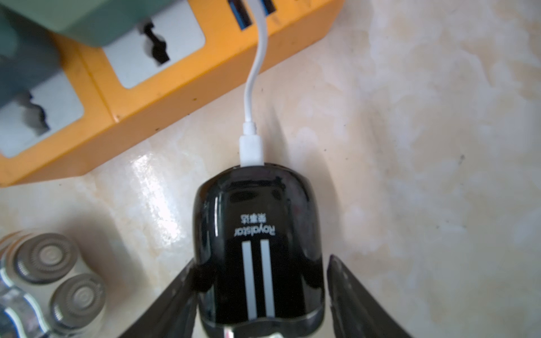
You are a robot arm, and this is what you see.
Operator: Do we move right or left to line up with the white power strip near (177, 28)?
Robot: left
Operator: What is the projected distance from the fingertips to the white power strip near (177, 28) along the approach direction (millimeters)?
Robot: 18
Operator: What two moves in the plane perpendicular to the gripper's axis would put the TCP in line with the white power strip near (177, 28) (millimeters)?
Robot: 32 left / 97 up
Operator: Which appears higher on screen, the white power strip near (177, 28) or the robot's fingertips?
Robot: the white power strip near (177, 28)
